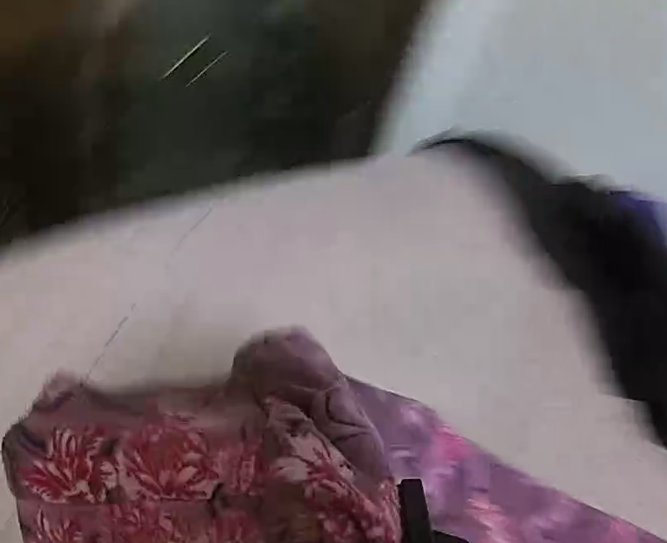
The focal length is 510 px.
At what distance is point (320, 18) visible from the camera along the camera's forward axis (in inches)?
31.46

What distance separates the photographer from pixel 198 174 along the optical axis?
2.856 ft

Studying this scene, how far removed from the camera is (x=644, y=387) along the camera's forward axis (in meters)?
0.335

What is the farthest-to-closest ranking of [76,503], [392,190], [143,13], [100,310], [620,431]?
[143,13] → [392,190] → [620,431] → [100,310] → [76,503]

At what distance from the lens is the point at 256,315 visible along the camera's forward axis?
1.056 feet

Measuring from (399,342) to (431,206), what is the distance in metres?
0.180

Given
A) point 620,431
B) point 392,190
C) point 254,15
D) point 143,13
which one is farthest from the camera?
point 254,15

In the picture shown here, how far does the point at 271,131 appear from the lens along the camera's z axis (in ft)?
2.972

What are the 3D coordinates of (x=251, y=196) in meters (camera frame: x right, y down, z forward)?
(-0.067, -0.062, 0.413)

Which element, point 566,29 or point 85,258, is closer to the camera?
point 85,258

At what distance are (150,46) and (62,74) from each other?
135 mm

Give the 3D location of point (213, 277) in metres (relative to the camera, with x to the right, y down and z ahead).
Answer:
(-0.080, 0.003, 0.335)

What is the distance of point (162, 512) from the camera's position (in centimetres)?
11.3

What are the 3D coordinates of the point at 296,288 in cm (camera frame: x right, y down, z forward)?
(-2.5, 1.2, 34.9)

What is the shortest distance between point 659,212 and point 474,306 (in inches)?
18.54

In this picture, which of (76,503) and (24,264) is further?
(24,264)

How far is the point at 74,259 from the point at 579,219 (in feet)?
1.433

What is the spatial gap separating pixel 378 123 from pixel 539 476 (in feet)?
2.702

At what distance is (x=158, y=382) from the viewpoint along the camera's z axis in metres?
0.266

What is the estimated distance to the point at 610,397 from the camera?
0.362 m

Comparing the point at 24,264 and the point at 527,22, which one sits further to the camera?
the point at 527,22

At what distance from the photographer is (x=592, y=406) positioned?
1.147ft

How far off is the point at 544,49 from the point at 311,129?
44.9 centimetres
